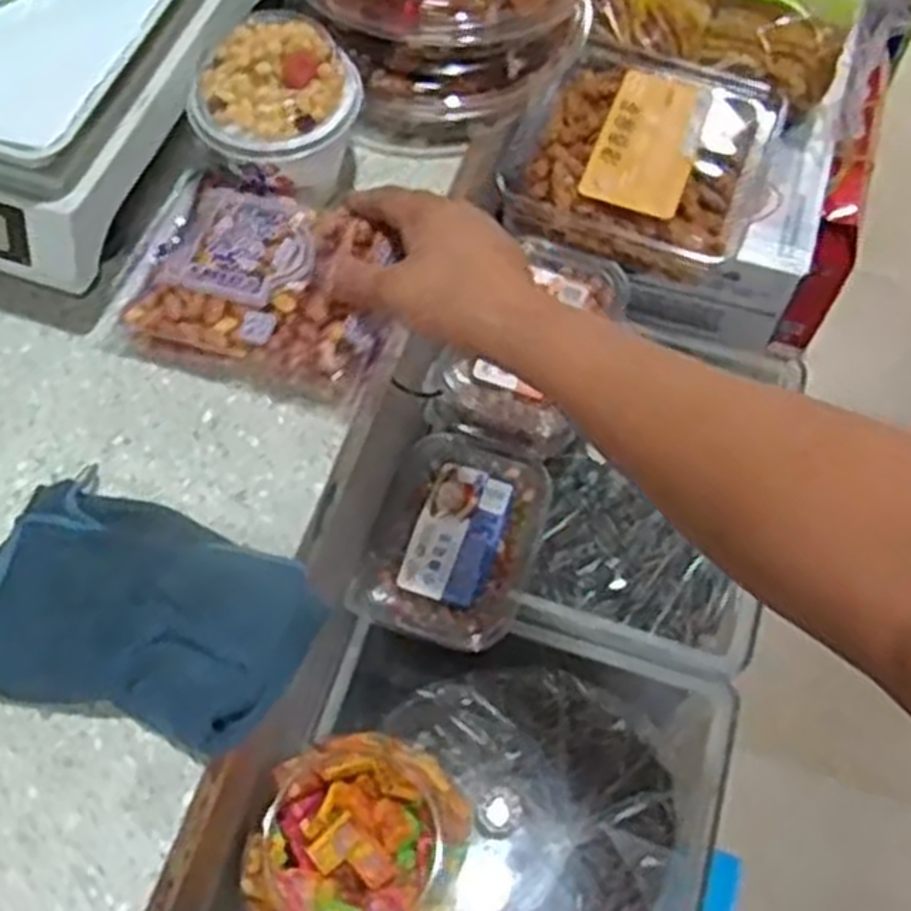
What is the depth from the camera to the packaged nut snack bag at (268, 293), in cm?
58.2
